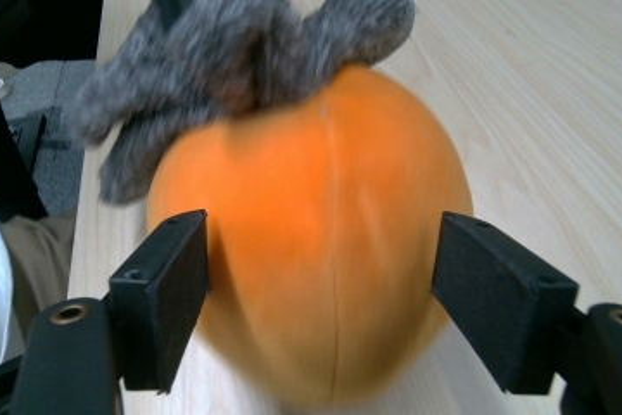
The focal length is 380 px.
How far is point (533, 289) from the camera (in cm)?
6.4
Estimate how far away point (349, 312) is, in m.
0.107
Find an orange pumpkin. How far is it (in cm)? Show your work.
Location: (323, 178)
Edge pixels: (265, 113), (393, 377)
Apparent span = √((393 − 265)² + (377 − 113)²) = 293 px
Physical span ≈ 8.7 cm
Depth = focal length × physical span / apparent span = 380 × 8.7 / 293 = 11.3 cm
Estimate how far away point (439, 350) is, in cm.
16.6
